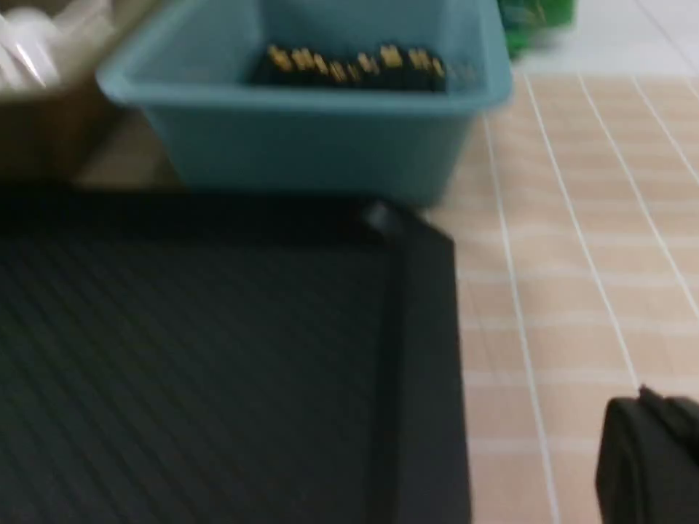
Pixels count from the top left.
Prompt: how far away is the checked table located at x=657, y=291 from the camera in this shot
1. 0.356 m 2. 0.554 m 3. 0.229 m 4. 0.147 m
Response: 1

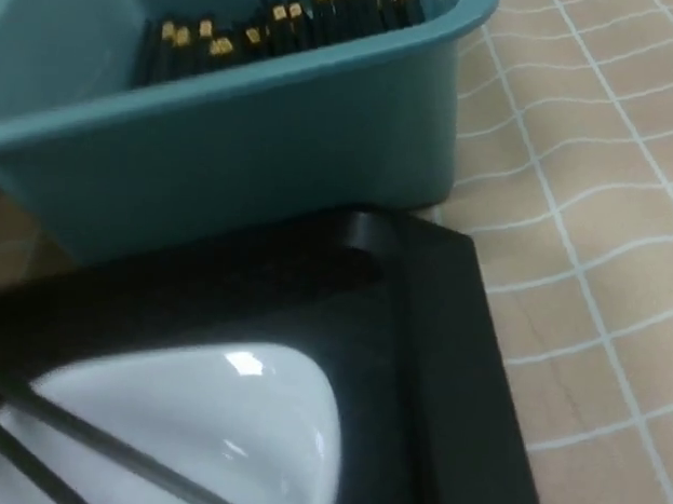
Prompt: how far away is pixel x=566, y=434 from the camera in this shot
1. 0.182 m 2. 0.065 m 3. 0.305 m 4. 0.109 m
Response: 3

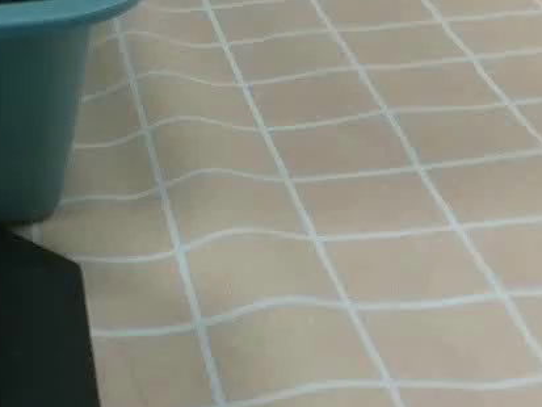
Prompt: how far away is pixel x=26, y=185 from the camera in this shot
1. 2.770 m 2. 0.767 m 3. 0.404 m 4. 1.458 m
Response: 3

